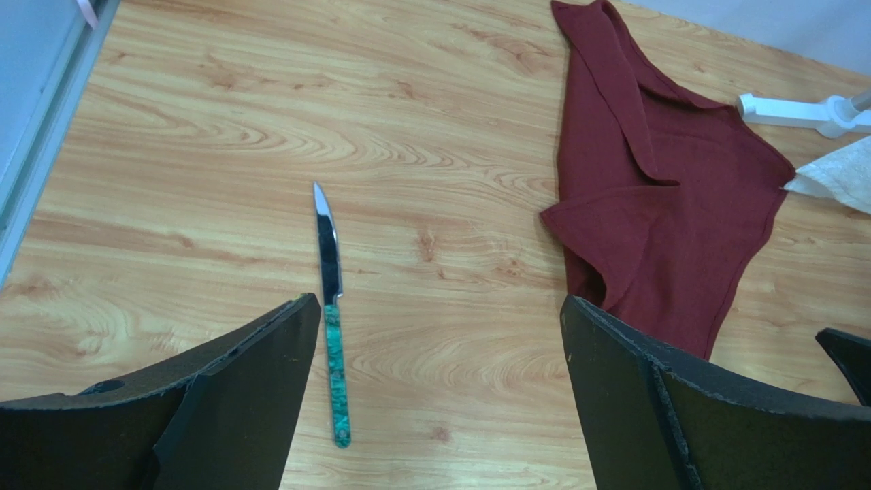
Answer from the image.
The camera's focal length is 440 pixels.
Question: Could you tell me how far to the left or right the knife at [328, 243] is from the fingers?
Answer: Left 4.1in.

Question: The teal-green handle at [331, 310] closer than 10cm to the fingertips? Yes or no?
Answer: No.

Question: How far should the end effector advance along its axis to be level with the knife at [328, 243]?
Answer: Approximately 7.1in.

